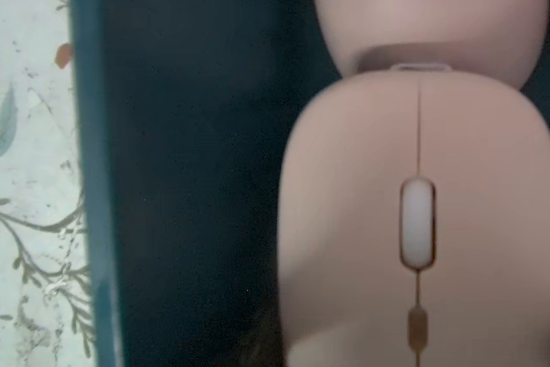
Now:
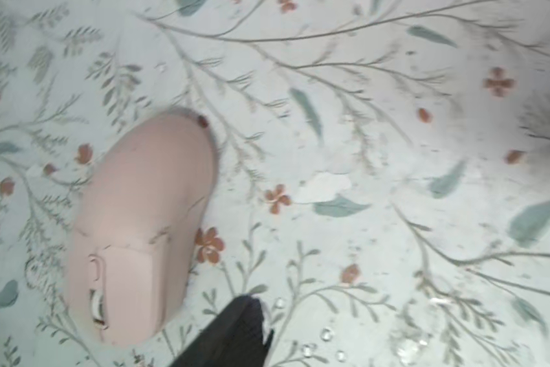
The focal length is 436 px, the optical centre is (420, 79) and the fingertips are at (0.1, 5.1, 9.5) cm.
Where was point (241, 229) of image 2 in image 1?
out of view
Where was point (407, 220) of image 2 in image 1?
out of view
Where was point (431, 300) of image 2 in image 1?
[45, 288]
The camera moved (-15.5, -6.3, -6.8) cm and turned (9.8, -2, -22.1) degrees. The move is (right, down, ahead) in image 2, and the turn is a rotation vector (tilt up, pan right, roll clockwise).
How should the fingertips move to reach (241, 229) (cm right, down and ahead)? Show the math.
In image 1: out of view, so can't triangulate
Depth by eye: about 24.0 cm
Right of the camera: about -9.9 cm
Down from the camera: about 7.7 cm
Offset = (right, down, depth) - fingertips = (-9.9, 7.7, 24.0) - (0.1, 5.1, 9.5) = (-10.0, 2.6, 14.5) cm
Between the fingers? no
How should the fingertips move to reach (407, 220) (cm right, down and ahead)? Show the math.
In image 1: out of view, so can't triangulate
Depth by eye: about 22.5 cm
Right of the camera: about -0.7 cm
Down from the camera: about 6.8 cm
Offset = (right, down, depth) - fingertips = (-0.7, 6.8, 22.5) - (0.1, 5.1, 9.5) = (-0.8, 1.7, 13.0) cm
Between the fingers? no
